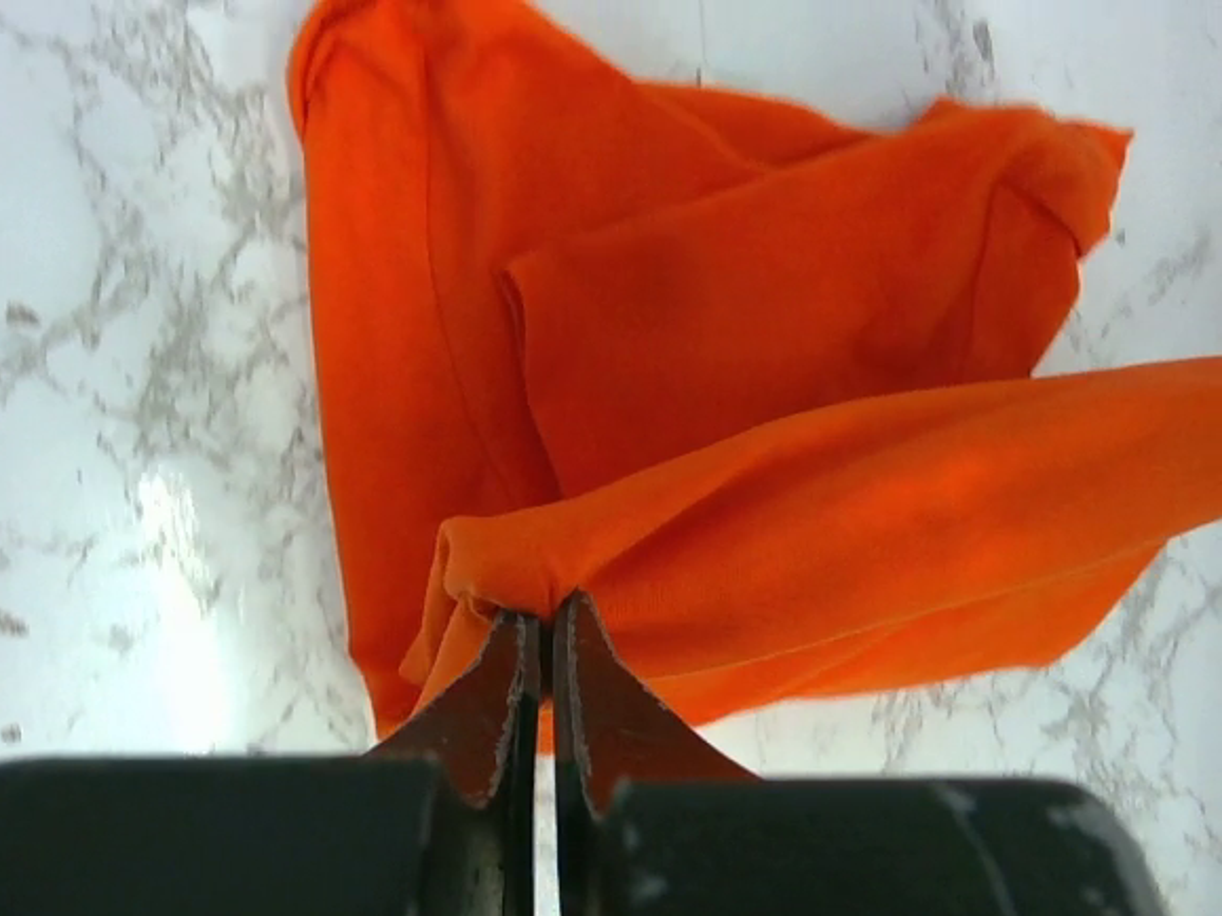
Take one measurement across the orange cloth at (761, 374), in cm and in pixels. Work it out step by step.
Real size ~ 19.7 cm
Endpoints: (750, 98), (774, 699)
Apparent size = sqrt((774 - 750)**2 + (699 - 98)**2) = 601 px
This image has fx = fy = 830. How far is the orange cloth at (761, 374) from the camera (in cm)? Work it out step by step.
Depth = focal length * real size / apparent size = 830 * 19.7 / 601 = 27.2 cm
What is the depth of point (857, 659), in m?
0.279
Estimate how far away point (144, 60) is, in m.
0.237
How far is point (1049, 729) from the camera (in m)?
0.341
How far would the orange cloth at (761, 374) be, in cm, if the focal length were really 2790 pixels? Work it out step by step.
Depth = focal length * real size / apparent size = 2790 * 19.7 / 601 = 91.5 cm
